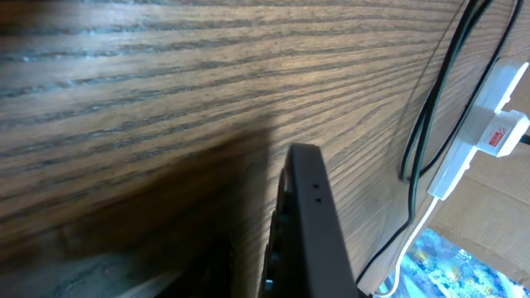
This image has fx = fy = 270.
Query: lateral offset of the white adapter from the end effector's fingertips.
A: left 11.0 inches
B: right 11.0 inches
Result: B
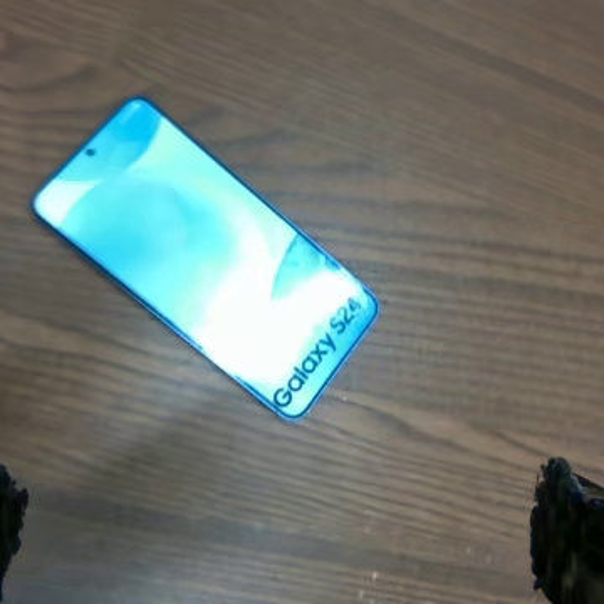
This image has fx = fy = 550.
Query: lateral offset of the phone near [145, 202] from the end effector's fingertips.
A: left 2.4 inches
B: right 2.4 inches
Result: A
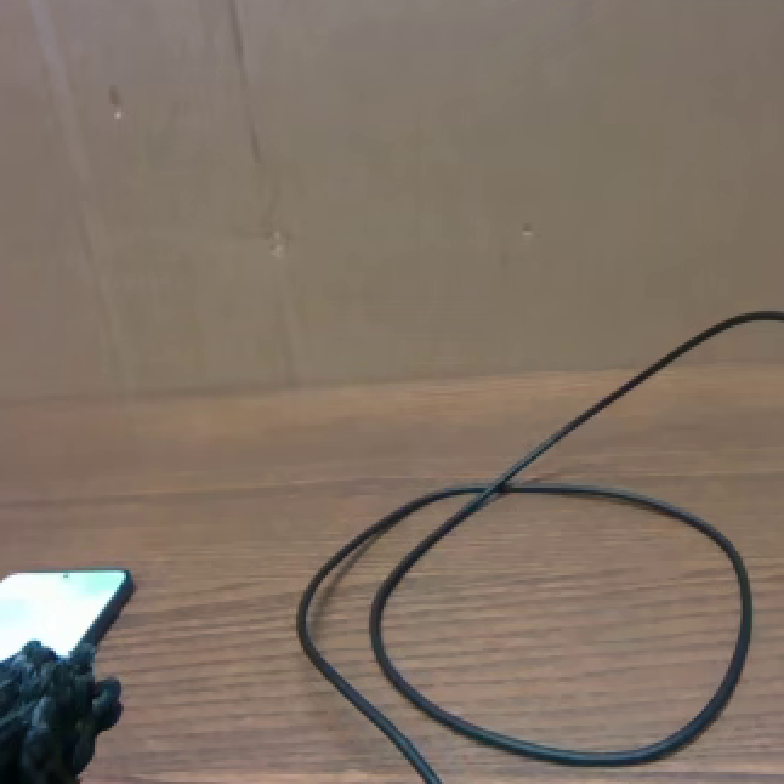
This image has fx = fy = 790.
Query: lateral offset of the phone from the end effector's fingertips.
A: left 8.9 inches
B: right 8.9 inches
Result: A
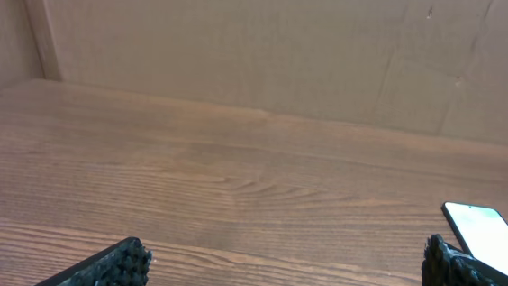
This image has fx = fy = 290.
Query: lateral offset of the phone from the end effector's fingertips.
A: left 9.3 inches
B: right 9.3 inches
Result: B
